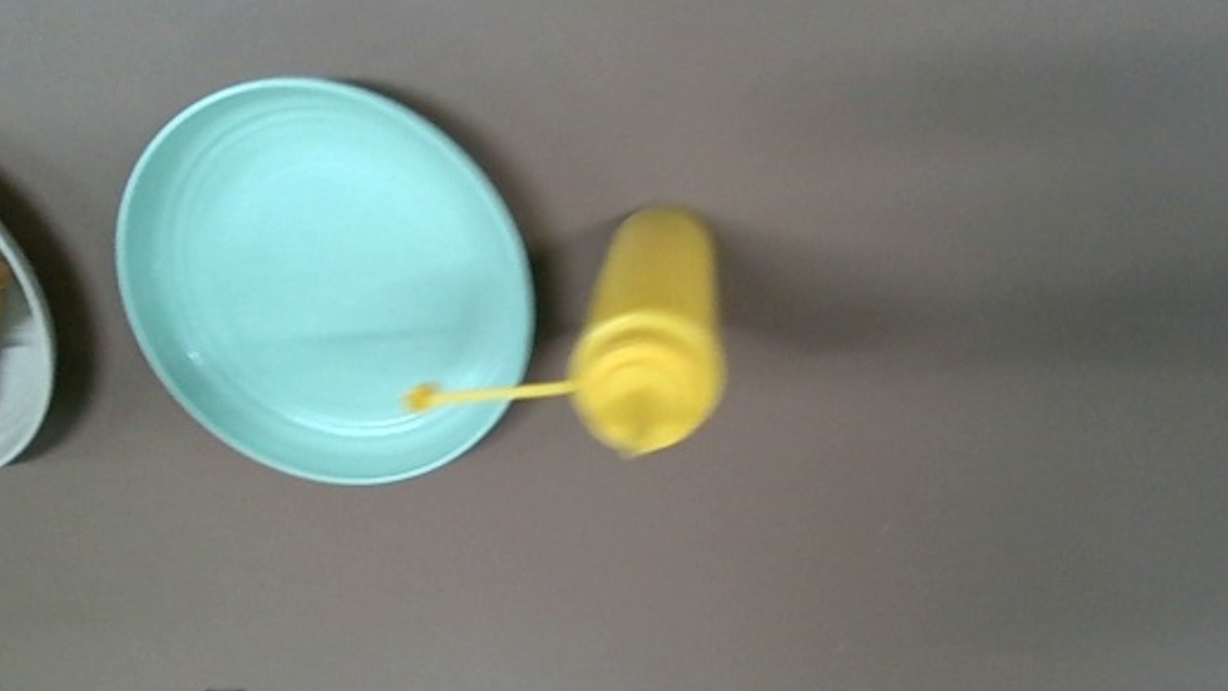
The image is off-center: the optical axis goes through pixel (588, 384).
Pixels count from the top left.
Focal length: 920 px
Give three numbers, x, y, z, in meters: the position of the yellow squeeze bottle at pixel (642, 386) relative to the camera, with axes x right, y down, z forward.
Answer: (0.017, 0.001, 0.284)
